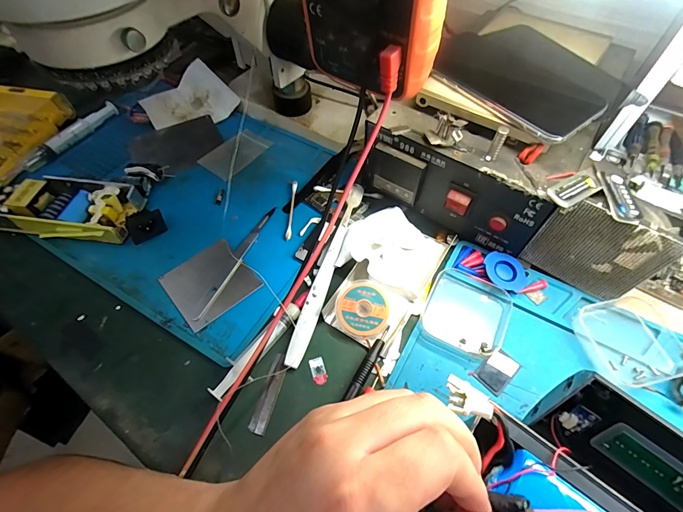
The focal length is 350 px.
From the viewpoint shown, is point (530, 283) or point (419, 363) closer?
point (419, 363)

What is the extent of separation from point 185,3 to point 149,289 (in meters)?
0.22

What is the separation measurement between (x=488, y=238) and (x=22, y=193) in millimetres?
426

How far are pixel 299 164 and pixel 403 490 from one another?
1.034 ft

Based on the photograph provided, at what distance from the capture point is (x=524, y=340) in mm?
274

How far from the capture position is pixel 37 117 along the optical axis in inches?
14.58

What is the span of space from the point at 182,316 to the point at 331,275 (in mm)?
127

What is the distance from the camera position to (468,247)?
0.32 meters

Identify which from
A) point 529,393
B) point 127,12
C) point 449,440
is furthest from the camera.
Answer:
point 529,393

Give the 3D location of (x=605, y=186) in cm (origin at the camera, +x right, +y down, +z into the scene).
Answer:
(18.4, -4.8, 24.1)

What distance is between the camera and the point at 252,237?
32.4cm

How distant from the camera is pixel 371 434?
0.469 feet

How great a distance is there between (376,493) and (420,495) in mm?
18

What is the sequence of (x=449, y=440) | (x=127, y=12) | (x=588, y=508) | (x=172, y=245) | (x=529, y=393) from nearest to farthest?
(x=449, y=440), (x=588, y=508), (x=127, y=12), (x=529, y=393), (x=172, y=245)

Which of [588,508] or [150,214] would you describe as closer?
[588,508]

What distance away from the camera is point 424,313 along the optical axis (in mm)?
286

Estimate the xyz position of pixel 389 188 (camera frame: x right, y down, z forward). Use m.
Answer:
(0.045, -0.063, 0.320)

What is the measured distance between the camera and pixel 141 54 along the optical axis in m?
0.21

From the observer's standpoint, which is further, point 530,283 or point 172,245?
point 172,245

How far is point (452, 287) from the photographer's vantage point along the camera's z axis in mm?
298

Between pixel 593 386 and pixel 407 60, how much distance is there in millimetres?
207

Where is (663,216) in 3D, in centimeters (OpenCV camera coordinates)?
(21.9, -2.7, 23.5)

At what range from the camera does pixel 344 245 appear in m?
0.31
